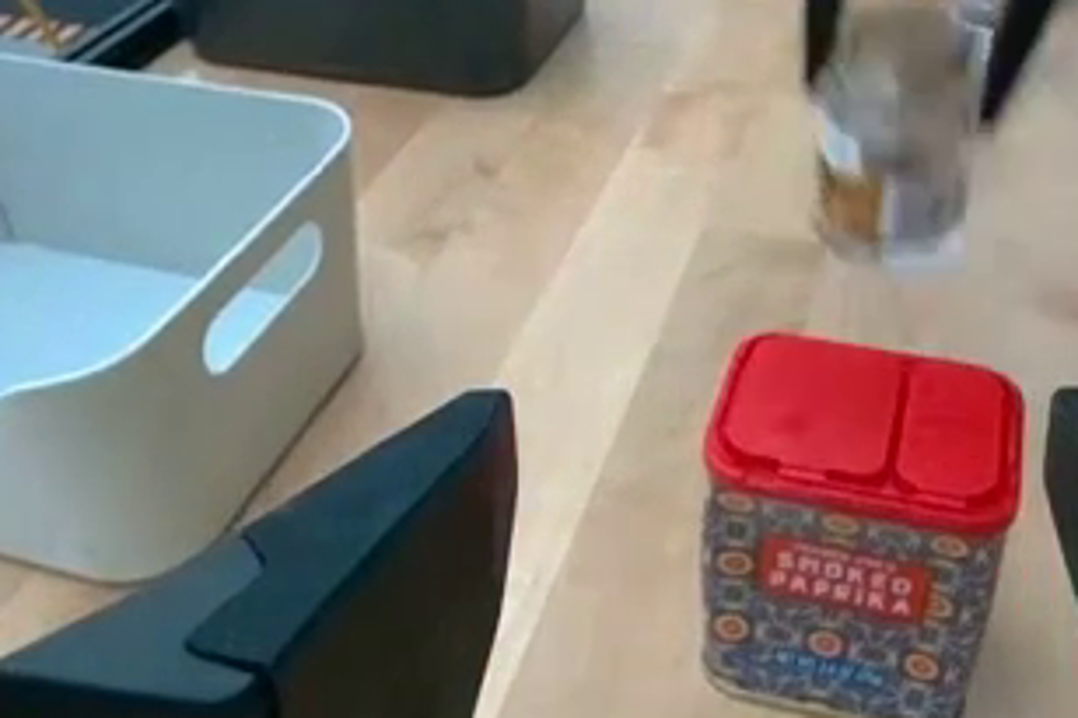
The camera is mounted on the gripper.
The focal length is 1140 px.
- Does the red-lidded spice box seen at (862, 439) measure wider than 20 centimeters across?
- No
